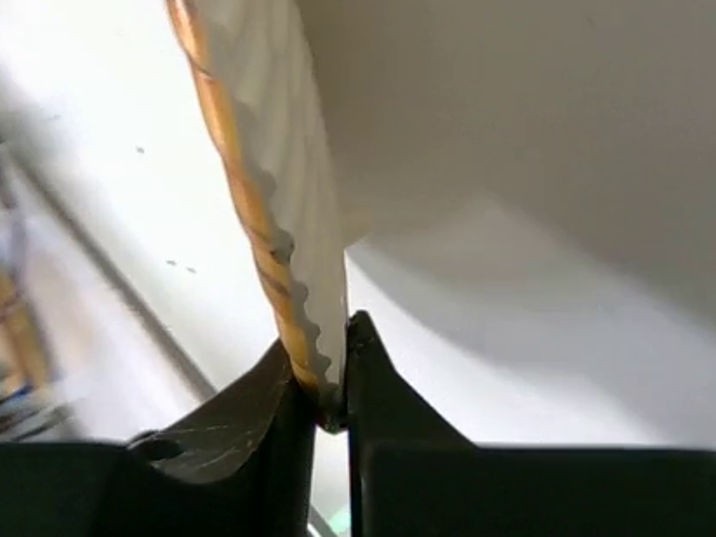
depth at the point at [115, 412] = 0.67 m.
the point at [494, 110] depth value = 0.16 m.
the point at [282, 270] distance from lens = 0.09 m.
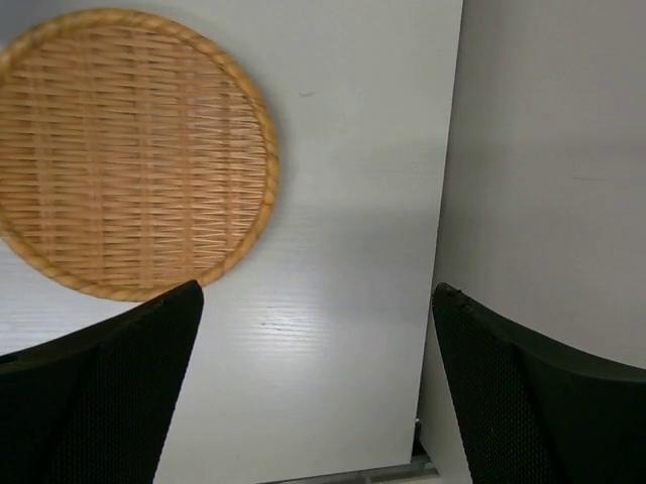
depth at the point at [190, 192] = 0.26 m.
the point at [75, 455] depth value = 0.08 m.
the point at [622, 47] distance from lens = 0.20 m.
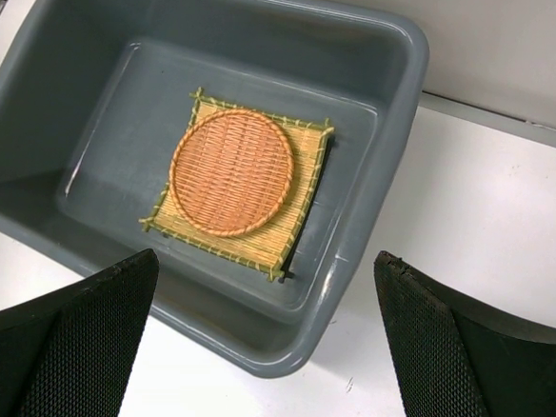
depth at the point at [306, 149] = 0.49 m.
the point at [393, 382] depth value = 0.44 m.
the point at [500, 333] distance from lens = 0.07 m.
